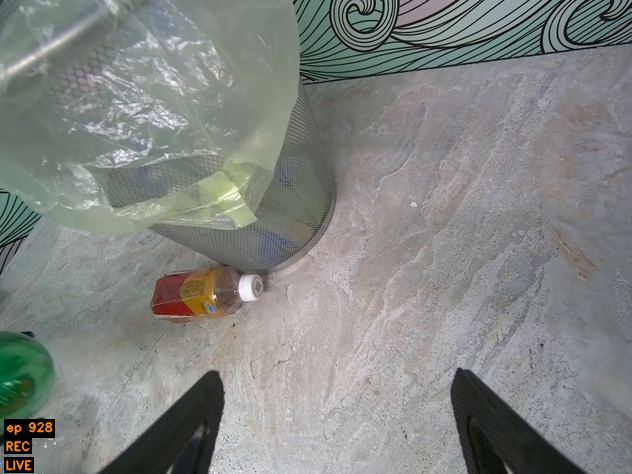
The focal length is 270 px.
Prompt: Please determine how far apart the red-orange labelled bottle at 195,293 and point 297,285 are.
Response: 12.2 cm.

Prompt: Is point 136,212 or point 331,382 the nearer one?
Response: Point 136,212.

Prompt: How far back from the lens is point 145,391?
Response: 35.3 cm.

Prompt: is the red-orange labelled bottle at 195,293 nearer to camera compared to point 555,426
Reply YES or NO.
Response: NO.

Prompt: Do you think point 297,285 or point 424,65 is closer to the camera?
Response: Point 297,285.

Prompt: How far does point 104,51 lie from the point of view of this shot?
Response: 12.3 cm.

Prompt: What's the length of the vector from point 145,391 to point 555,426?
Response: 44.4 cm.

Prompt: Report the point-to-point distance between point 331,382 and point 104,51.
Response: 30.0 cm.

